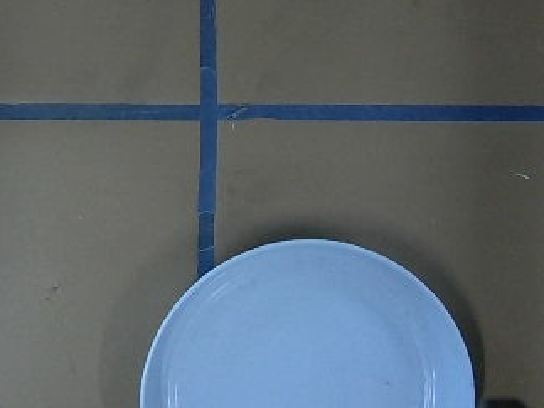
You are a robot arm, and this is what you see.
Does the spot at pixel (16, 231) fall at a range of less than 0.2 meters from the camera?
no

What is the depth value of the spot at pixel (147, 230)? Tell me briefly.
From the lens, the spot at pixel (147, 230) is about 0.481 meters away.

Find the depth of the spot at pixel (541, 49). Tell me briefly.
Looking through the camera, the spot at pixel (541, 49) is about 0.493 meters away.

